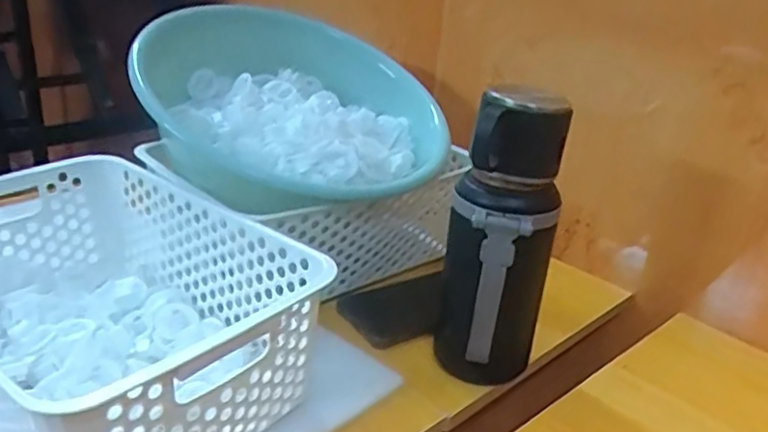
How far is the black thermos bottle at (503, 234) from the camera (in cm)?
50.4
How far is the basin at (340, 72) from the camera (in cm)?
69.7
